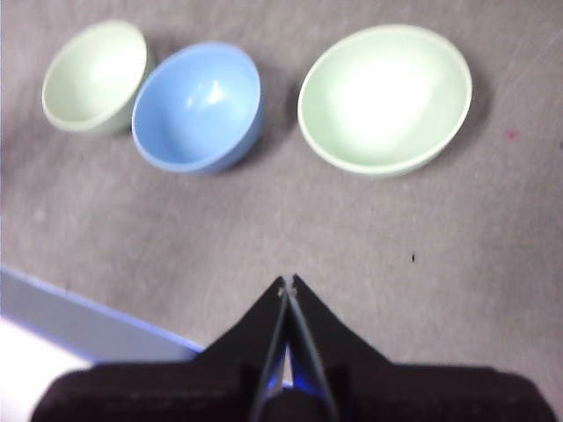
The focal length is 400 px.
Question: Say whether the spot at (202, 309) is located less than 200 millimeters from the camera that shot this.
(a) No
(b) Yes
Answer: (a) No

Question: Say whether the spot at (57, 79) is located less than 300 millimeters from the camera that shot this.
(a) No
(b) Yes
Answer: (a) No

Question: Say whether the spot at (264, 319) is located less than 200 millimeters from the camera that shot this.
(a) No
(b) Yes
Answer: (b) Yes

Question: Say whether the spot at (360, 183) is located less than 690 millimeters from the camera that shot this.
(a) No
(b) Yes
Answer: (b) Yes

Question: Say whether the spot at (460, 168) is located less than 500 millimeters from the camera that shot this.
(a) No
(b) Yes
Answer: (b) Yes

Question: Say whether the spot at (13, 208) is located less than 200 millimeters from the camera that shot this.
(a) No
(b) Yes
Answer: (a) No

